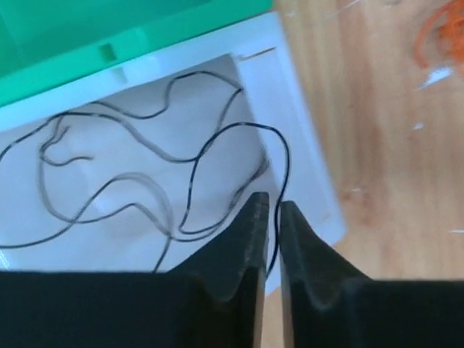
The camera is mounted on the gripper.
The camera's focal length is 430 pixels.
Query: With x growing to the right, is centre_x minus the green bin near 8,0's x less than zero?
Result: No
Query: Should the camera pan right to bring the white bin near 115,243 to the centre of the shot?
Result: No
